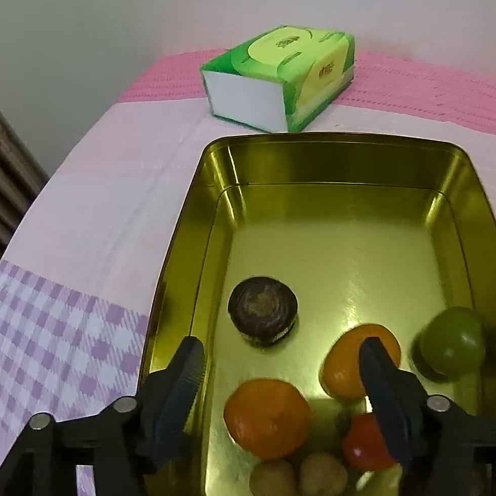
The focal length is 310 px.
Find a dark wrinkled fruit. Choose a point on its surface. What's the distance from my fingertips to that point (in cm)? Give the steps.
Where the fingertips would meet: at (280, 343), depth ≈ 13.1 cm
Dark wrinkled fruit: at (262, 307), depth ≈ 16.0 cm
Forward = object depth - fingertip depth = 16.0 - 13.1 = 2.9 cm
Right of the fingertips ≈ -1.0 cm
Down from the fingertips ≈ -1.1 cm
Straight-line distance = sqrt(forward^2 + right^2 + down^2) = sqrt(2.9^2 + (-1.0)^2 + (-1.1)^2) = 3.3 cm
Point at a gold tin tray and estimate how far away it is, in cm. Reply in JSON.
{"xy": [380, 229], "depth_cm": 20.2}
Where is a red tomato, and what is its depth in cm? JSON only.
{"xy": [363, 445], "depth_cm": 12.0}
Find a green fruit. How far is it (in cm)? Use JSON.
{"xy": [451, 344], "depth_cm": 13.4}
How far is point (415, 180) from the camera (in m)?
0.208
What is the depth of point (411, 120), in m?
0.263
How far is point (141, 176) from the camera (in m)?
0.255
